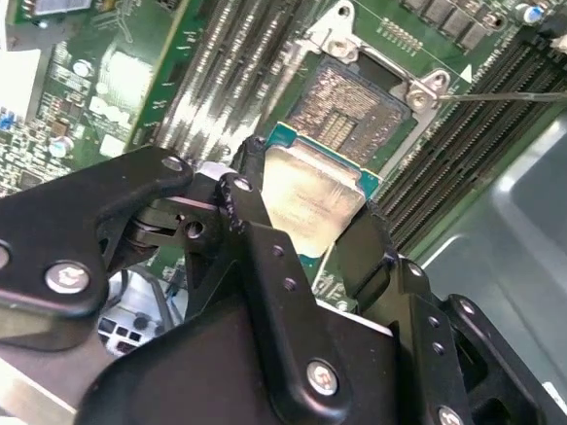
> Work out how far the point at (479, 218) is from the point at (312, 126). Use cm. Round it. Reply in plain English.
roughly 10 cm
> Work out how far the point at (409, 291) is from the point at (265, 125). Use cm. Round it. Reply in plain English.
roughly 12 cm
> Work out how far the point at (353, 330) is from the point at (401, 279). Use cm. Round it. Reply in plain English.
roughly 3 cm
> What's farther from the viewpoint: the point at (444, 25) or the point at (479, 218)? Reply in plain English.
That would be the point at (479, 218).
